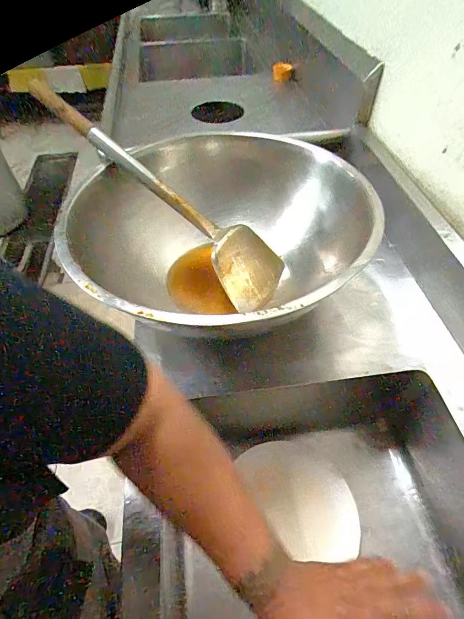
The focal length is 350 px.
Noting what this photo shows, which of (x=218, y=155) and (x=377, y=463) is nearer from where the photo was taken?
(x=377, y=463)

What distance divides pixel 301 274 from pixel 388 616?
20.87 inches

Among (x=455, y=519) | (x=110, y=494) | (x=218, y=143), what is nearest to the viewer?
(x=455, y=519)

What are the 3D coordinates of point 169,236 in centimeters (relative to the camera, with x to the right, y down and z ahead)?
(-14.4, -16.6, 80.7)

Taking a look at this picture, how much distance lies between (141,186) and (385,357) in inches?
21.54

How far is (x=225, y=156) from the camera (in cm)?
80.7

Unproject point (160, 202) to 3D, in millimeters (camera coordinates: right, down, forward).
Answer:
(-140, -211, 694)

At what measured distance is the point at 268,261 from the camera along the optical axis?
0.707m

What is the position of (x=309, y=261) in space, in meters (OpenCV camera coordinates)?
(0.157, -0.097, 0.712)

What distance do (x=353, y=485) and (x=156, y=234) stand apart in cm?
66.5

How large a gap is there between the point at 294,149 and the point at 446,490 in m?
0.722

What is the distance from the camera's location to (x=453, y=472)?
65.9 cm

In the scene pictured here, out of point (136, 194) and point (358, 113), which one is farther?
point (358, 113)

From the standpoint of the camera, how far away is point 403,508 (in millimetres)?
659

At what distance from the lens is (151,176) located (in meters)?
0.651

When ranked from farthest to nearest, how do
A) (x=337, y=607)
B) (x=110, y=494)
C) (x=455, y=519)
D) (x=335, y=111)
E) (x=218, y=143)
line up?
(x=110, y=494)
(x=335, y=111)
(x=218, y=143)
(x=455, y=519)
(x=337, y=607)

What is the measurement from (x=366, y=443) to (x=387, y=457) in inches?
1.82

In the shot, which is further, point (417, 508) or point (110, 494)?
point (110, 494)

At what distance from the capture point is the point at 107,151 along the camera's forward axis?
0.624 m

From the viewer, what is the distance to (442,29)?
0.678 m

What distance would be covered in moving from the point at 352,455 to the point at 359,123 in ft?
2.752

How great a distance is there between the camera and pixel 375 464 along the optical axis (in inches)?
27.52

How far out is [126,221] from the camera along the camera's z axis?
782mm
